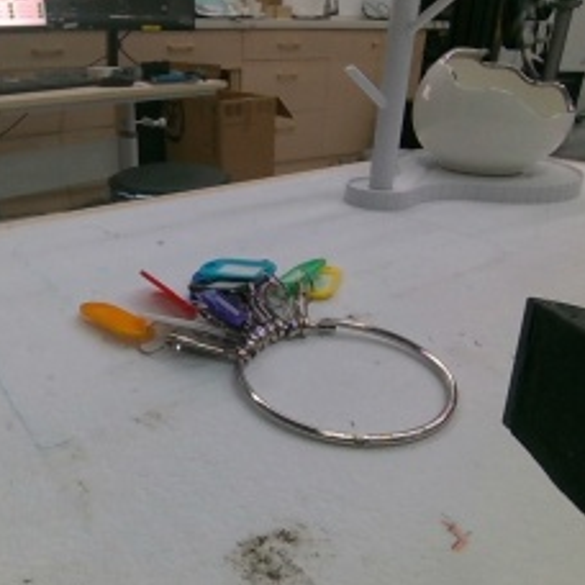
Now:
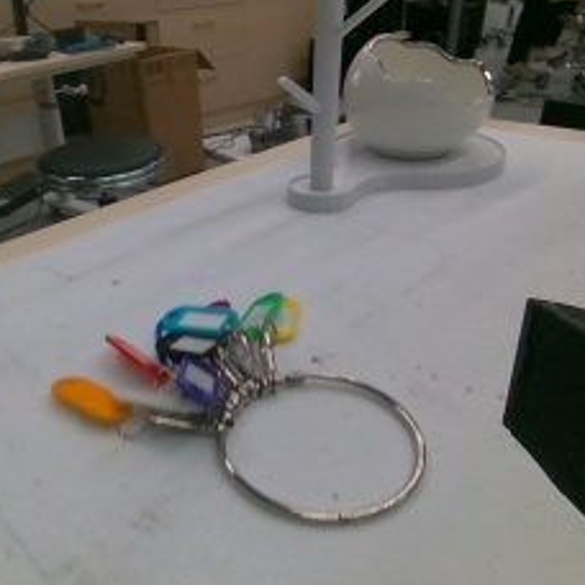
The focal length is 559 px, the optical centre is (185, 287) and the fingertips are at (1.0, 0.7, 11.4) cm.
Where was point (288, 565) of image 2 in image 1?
[292, 472]
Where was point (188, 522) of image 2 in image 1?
[193, 425]
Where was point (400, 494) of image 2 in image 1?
[424, 427]
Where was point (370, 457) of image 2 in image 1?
[396, 397]
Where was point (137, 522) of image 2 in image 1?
[140, 418]
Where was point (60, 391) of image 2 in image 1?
[87, 310]
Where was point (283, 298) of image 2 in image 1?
[326, 265]
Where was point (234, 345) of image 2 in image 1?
[268, 291]
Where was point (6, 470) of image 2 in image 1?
[22, 366]
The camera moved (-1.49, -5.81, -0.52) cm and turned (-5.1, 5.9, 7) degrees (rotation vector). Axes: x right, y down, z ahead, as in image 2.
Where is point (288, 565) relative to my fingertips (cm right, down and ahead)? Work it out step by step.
Match in image 1: (292, 472)
Lens distortion: small
Corrected for the turn = (292, 472) rotated by (5.1, -5.9, -7) degrees = (249, 406)
Parallax in y = 406 - 565 = -159 px
Pixels from centre = 406 - 287 = 119 px
Depth = (focal length × move down - pixels from centre × move ahead) / parallax = (559 × (-5.81) - 119 × (-0.52)) / (-159) = (-3247.79 - (-61.88)) / (-159) = -3185.91 / (-159) = 20.0 cm
Right of the camera = (x - centre x) × depth / focal length = (288 - 185) × 20.0 / 559 = 3.7 cm
Down from the camera = (y - centre y) × depth / focal length = (565 - 287) × 20.0 / 559 = 9.9 cm
From the fingertips = (right, down, depth) - fingertips = (3.7, 9.9, 20.0) - (1.0, 0.7, 11.4) = (2.7, 9.2, 8.6) cm
Would the fingertips close on that exact spot? no
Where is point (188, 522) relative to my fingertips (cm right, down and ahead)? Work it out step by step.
Match in image 1: (193, 425)
Lens distortion: small
Corrected for the turn = (193, 425) rotated by (5.1, -5.9, -7) degrees = (149, 375)
Parallax in y = 375 - 522 = -147 px
Pixels from centre = 375 - 287 = 88 px
Depth = (focal length × move down - pixels from centre × move ahead) / parallax = (559 × (-5.81) - 88 × (-0.52)) / (-147) = (-3247.79 - (-45.76)) / (-147) = -3202.03 / (-147) = 21.8 cm
Right of the camera = (x - centre x) × depth / focal length = (188 - 185) × 21.8 / 559 = 0.1 cm
Down from the camera = (y - centre y) × depth / focal length = (522 - 287) × 21.8 / 559 = 9.2 cm
From the fingertips = (right, down, depth) - fingertips = (0.1, 9.2, 21.8) - (1.0, 0.7, 11.4) = (-0.9, 8.5, 10.4) cm
Would the fingertips close on that exact spot? no
